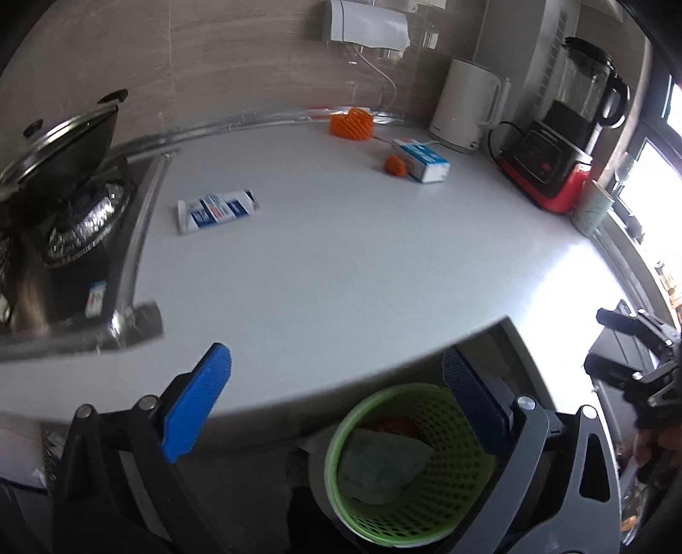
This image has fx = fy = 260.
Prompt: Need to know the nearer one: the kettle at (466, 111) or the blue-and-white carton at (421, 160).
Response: the blue-and-white carton

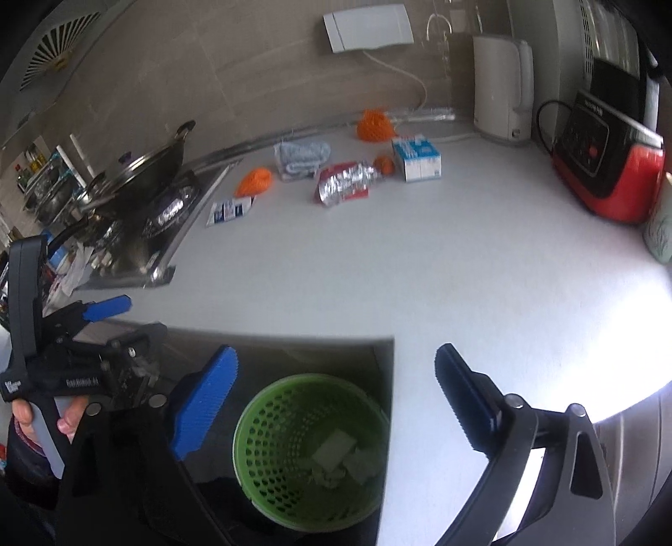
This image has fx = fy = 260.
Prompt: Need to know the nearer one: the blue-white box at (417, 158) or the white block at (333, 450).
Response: the blue-white box

